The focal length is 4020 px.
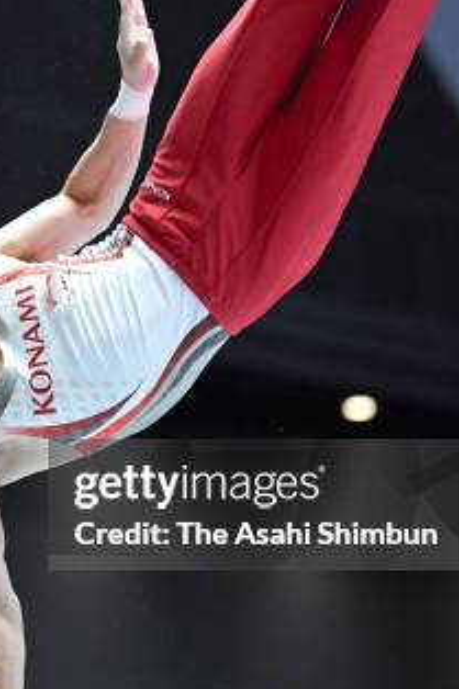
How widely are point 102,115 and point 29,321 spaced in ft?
34.3

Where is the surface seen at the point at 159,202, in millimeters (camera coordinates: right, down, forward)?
(-131, -265, 7529)

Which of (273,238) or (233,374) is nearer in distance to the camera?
(273,238)

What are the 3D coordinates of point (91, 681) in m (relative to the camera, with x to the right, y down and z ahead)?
(-0.63, 1.53, 18.27)

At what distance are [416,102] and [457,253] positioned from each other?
0.74 metres

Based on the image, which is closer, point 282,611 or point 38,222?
point 38,222

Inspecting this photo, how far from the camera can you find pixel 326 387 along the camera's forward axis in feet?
60.7

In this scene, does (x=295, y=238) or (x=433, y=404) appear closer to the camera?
(x=295, y=238)

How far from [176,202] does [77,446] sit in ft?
1.61

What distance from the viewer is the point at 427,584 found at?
18.4 metres

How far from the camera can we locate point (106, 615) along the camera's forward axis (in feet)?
59.8

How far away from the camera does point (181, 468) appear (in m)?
17.7

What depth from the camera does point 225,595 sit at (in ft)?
60.3

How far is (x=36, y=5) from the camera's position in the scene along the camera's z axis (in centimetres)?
1776

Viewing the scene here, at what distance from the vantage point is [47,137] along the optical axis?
58.1 ft

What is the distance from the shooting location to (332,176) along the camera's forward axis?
740 cm

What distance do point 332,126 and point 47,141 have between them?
10454 millimetres

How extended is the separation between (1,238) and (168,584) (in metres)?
10.7

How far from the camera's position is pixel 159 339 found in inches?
287

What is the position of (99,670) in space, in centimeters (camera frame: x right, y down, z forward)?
(-59, 148, 1830)

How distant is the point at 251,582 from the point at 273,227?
10976mm
